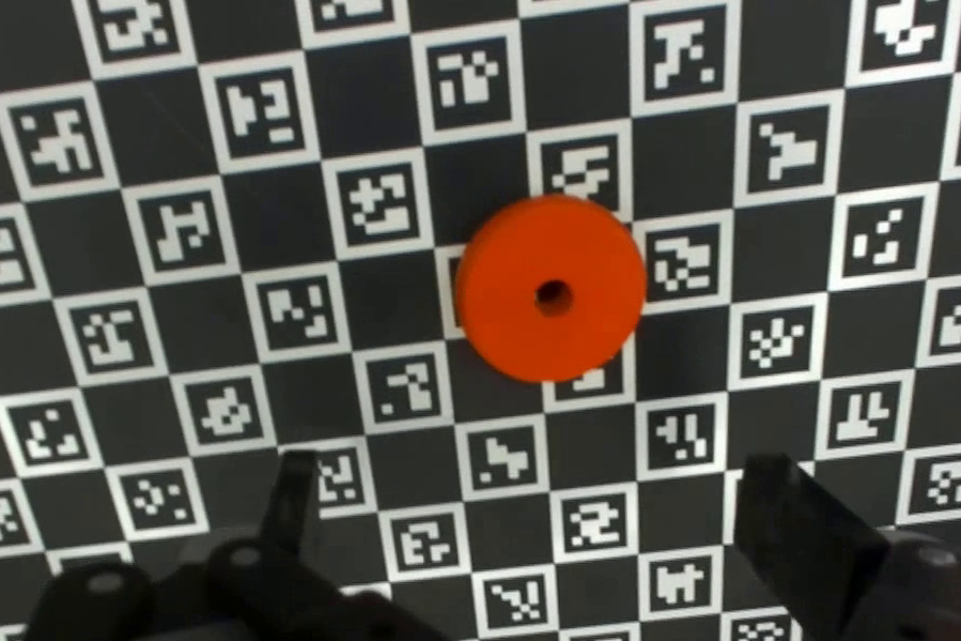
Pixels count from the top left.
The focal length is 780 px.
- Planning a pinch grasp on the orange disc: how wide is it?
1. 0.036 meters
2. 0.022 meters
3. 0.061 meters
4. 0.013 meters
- 1
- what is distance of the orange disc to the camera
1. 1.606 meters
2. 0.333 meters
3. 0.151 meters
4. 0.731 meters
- 3
